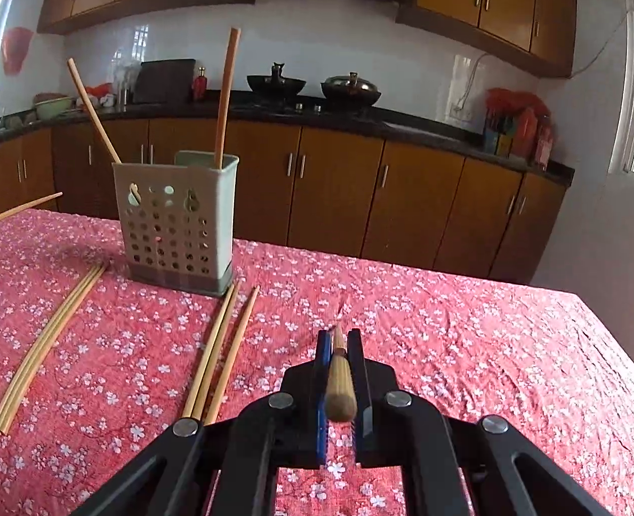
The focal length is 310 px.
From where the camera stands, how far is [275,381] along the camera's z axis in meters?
0.248

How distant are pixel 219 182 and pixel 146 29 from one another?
2216 mm

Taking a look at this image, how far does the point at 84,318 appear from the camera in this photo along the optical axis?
0.260 metres

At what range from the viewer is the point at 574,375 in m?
0.272

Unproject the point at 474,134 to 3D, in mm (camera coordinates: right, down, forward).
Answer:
(1062, -850, 1801)

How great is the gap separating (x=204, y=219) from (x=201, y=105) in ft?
4.753

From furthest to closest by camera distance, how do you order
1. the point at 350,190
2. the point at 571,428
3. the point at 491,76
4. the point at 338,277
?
the point at 491,76 → the point at 350,190 → the point at 338,277 → the point at 571,428

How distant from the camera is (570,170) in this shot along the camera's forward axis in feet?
4.405

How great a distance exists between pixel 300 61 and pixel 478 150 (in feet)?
3.850

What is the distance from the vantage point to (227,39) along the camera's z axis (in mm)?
1551

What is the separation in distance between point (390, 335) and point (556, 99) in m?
2.195

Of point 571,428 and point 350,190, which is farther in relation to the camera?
point 350,190

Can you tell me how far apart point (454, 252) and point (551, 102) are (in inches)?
52.94

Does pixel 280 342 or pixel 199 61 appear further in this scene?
pixel 199 61

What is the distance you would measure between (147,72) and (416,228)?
196.0 centimetres

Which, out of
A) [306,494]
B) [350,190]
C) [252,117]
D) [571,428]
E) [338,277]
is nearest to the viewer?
[306,494]

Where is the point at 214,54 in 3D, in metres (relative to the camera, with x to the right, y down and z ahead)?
(-0.674, -1.290, 1.591)

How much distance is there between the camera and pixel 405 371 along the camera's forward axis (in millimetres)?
276

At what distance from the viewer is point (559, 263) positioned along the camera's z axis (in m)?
1.426

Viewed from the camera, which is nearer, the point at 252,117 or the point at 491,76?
the point at 252,117

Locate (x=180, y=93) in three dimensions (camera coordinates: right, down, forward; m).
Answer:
(-0.884, -1.039, 1.639)

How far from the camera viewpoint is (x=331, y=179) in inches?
56.14

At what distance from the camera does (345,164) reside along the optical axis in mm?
1391
